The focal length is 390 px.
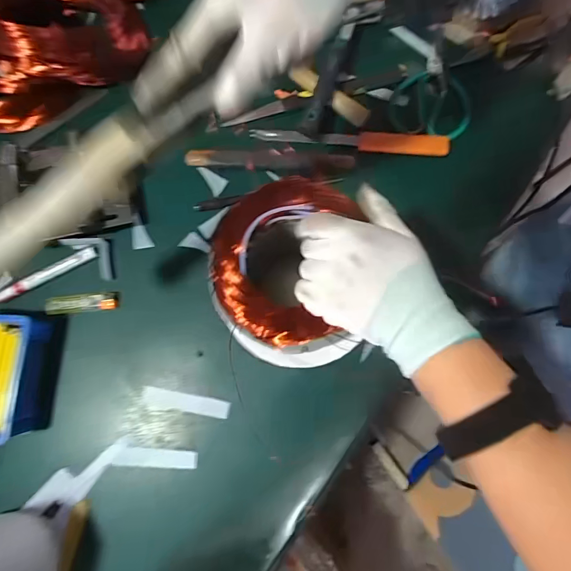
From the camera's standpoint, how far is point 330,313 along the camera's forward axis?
1.020 ft

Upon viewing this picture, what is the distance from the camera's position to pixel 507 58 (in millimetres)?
575

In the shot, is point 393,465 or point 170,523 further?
point 393,465

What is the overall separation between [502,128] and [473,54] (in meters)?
0.127

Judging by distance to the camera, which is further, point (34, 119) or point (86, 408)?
point (34, 119)

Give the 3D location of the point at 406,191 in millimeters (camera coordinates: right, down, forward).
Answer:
(169, -133, 545)

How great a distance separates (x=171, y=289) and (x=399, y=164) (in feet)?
1.177

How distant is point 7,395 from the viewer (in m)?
0.464

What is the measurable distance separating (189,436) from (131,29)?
0.611 m

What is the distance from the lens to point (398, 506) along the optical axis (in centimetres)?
117.6

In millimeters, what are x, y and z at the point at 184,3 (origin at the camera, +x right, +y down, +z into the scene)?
(-189, -529, 720)

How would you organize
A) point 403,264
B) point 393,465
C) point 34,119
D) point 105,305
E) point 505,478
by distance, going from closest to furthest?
point 505,478
point 403,264
point 105,305
point 34,119
point 393,465

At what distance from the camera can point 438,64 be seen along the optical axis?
1.804ft

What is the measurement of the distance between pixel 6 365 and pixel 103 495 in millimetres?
197

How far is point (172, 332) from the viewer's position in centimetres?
51.8

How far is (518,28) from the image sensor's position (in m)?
0.574

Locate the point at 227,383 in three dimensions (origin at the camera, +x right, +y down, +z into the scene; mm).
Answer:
(-75, 125, 503)

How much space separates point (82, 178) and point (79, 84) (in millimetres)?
388

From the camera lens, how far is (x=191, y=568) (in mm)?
460

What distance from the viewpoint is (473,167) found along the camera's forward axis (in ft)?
1.740

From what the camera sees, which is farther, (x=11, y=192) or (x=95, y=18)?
(x=95, y=18)

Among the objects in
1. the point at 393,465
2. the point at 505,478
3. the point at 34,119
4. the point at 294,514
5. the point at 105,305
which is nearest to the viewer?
the point at 505,478

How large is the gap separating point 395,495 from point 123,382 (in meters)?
0.987
